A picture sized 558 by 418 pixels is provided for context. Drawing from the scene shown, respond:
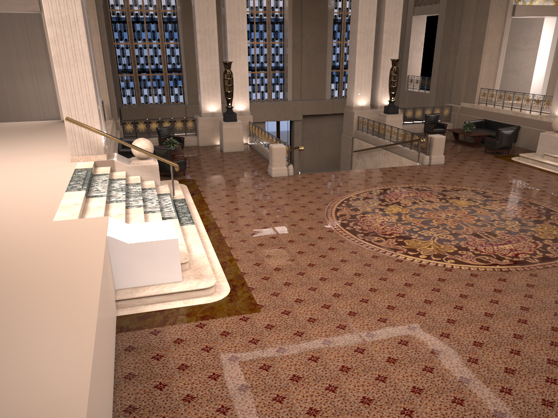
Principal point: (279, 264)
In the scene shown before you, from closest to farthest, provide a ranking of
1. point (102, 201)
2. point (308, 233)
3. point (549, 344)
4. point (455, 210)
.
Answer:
point (549, 344) < point (102, 201) < point (308, 233) < point (455, 210)

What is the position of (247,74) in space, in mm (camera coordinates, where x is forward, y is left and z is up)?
(16828, 1117, 6640)

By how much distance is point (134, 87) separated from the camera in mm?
22658

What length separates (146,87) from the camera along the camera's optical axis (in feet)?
74.8

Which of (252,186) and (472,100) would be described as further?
(472,100)

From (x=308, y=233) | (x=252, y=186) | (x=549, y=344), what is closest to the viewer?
(x=549, y=344)

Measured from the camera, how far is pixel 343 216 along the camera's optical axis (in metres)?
10.0

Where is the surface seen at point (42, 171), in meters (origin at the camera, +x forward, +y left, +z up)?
(9.67, 4.76, 1.87)

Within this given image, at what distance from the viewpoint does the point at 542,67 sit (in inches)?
797

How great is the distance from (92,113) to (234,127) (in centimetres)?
635

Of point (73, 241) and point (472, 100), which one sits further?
point (472, 100)

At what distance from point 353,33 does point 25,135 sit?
11.7 m

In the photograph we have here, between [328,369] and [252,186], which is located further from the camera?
[252,186]

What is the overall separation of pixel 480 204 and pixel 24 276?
918cm

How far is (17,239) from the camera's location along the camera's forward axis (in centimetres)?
623

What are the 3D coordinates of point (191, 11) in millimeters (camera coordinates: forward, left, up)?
(21477, 3913, 11327)

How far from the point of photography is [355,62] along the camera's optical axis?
17.7m

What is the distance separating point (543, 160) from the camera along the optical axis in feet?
45.9

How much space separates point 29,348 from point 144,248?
9.11 feet

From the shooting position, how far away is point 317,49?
77.5 ft

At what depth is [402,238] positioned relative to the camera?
886cm

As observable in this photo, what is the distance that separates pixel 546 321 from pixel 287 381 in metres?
3.54

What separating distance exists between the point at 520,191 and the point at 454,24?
1140 cm
